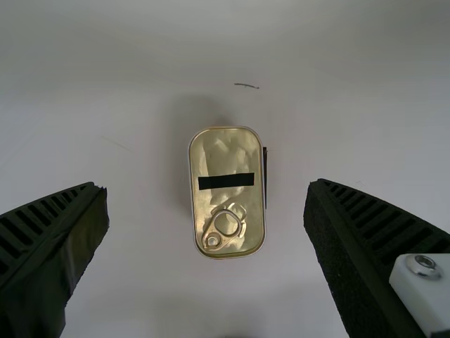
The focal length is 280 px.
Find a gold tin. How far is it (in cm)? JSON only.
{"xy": [226, 154], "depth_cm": 19.9}
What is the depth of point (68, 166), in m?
0.234
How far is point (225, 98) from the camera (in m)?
0.247
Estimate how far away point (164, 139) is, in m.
0.243
